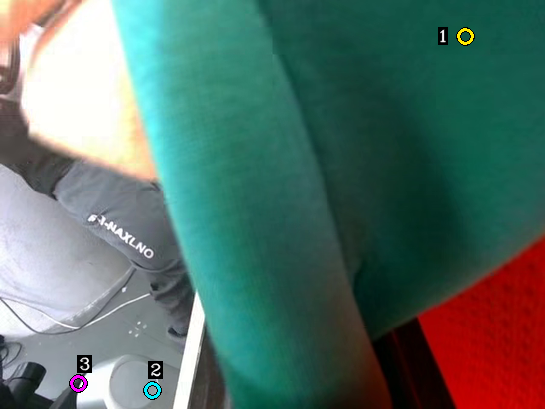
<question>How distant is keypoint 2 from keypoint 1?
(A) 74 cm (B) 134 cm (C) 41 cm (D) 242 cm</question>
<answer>(C) 41 cm</answer>
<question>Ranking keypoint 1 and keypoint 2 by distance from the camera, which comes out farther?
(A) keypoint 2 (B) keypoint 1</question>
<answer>(A) keypoint 2</answer>
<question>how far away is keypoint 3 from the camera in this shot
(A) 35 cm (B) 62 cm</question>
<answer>(A) 35 cm</answer>
